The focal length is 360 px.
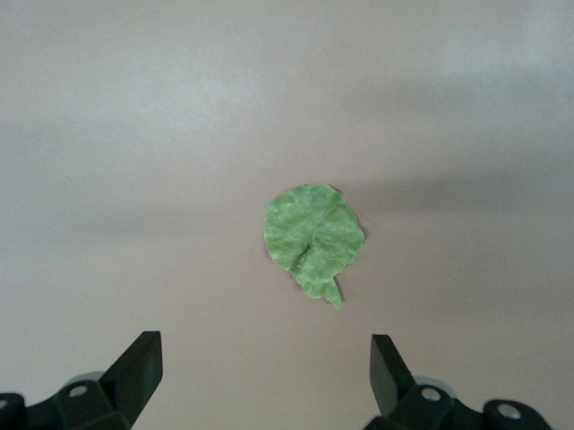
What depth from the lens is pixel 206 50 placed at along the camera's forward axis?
1.147 feet

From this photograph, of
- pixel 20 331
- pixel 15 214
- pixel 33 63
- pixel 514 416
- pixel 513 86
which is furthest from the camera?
pixel 20 331

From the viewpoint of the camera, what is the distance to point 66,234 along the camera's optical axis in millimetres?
425

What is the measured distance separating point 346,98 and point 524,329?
33.9cm

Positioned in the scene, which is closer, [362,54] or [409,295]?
[362,54]

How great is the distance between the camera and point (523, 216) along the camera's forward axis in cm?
37.2

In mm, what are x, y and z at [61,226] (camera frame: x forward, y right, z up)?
(422, -269, -14)

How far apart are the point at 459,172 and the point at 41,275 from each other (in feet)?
1.669

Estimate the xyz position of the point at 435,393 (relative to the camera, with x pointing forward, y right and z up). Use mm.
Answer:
(104, 44, -53)

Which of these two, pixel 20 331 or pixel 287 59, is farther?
pixel 20 331

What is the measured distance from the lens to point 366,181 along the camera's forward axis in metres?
0.375

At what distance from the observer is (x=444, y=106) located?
0.346 m

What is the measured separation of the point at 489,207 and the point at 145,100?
379 millimetres

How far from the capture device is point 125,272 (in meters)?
0.434

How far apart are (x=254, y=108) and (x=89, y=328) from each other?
1.181ft

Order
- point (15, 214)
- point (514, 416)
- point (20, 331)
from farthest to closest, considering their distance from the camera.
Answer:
point (20, 331)
point (15, 214)
point (514, 416)

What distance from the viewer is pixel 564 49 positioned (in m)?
0.323

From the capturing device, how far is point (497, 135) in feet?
1.150

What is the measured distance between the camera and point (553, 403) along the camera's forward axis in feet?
1.430

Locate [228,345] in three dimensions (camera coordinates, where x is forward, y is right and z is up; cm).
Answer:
(45.3, -7.5, -16.7)

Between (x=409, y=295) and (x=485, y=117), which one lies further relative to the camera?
(x=409, y=295)

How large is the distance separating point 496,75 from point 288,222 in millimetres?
250

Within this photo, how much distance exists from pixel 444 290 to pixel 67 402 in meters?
0.392
